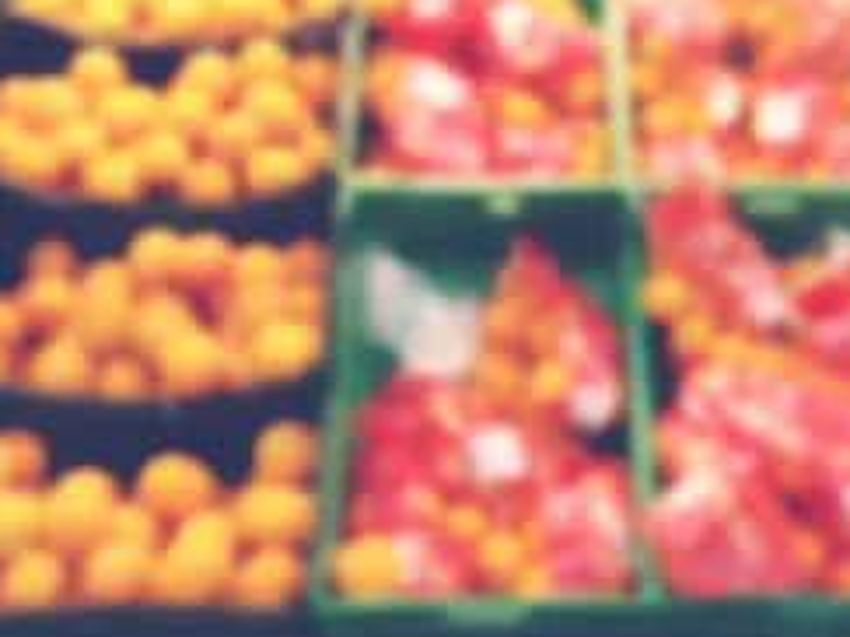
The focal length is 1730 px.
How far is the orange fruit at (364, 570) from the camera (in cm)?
252.5
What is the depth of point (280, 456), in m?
2.72
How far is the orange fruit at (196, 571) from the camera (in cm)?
250.0
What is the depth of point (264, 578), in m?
2.51
